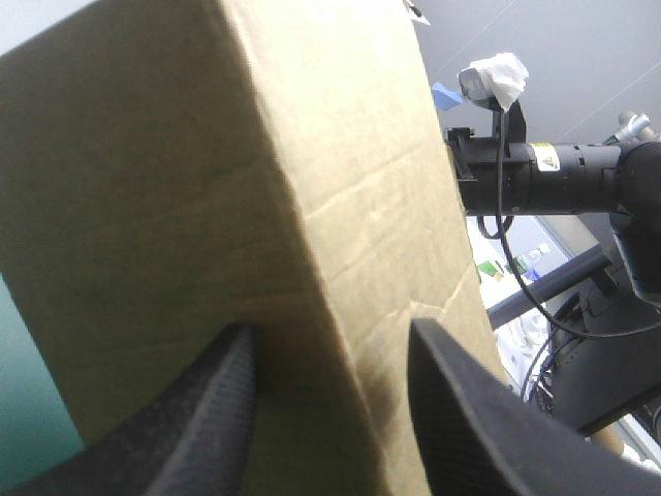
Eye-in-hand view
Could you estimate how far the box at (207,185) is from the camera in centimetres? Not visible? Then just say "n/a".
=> 10.8
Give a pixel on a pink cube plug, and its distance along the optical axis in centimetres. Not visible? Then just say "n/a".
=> n/a
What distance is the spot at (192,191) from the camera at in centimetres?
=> 11.0
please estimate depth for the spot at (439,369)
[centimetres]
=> 9.2
